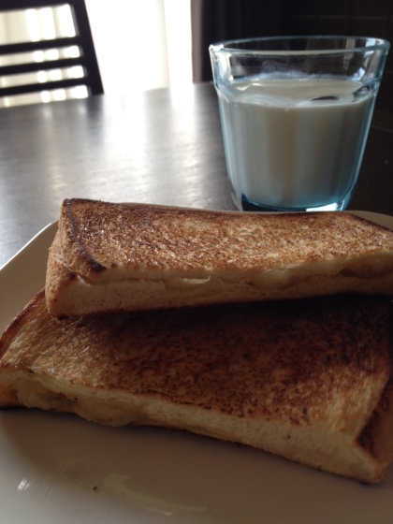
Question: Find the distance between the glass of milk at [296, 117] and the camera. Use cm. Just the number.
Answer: 32.7

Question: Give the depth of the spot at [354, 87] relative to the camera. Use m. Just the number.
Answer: 0.327

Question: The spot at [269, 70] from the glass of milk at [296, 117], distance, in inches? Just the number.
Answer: 1.0

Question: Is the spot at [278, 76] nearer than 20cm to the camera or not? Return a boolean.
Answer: False

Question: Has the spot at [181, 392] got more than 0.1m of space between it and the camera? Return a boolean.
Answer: True

